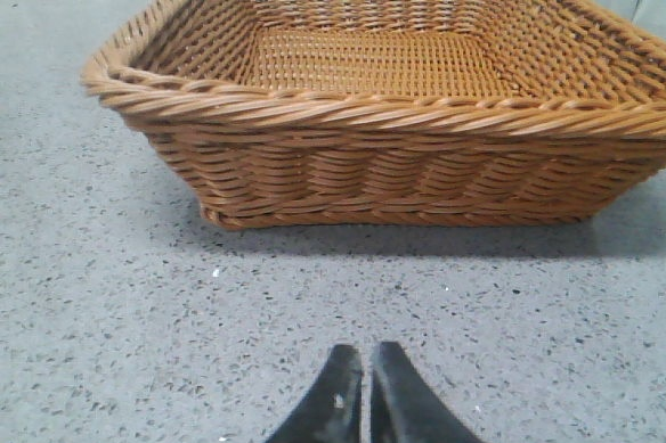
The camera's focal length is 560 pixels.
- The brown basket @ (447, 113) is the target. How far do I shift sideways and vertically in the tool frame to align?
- 2.8 cm right, 5.0 cm up
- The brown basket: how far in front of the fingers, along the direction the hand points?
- ~8.9 cm
